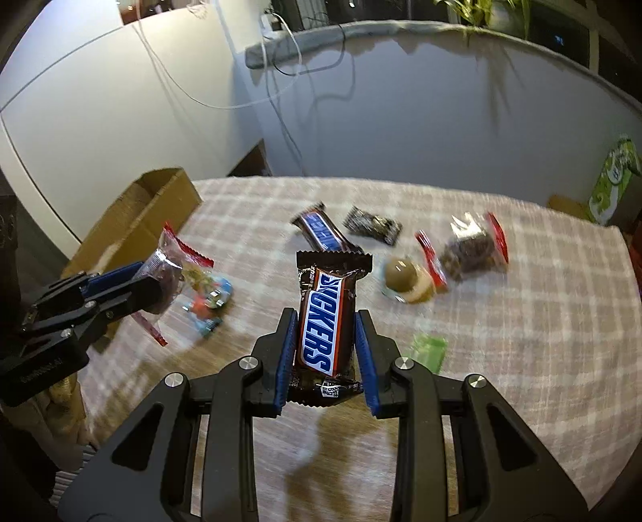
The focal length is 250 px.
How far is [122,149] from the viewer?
13.34 inches

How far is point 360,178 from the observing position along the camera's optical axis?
771 millimetres

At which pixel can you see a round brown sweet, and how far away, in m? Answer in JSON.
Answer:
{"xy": [405, 276], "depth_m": 0.186}

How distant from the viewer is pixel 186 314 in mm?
219

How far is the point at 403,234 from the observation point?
226 mm

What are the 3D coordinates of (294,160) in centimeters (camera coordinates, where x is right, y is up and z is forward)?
(-9.7, 32.0, 80.5)

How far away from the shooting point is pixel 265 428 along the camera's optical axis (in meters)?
0.141

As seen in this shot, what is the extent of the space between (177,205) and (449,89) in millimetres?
629

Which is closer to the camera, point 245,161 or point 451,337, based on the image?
point 451,337

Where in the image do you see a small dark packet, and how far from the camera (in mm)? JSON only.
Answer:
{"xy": [373, 225], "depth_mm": 229}

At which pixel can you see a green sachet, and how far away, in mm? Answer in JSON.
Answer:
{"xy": [427, 351], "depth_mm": 155}

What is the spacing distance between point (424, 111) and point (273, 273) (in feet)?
1.878

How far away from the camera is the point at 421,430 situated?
0.157ft

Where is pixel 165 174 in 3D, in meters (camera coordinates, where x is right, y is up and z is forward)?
(-0.254, 0.129, 0.328)

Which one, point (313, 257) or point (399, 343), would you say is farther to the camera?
point (399, 343)

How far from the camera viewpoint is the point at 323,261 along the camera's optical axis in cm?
13.1

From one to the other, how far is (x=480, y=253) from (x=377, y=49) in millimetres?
553

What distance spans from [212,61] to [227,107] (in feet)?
0.500

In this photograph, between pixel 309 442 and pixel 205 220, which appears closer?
pixel 309 442

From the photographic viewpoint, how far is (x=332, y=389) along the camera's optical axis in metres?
0.103
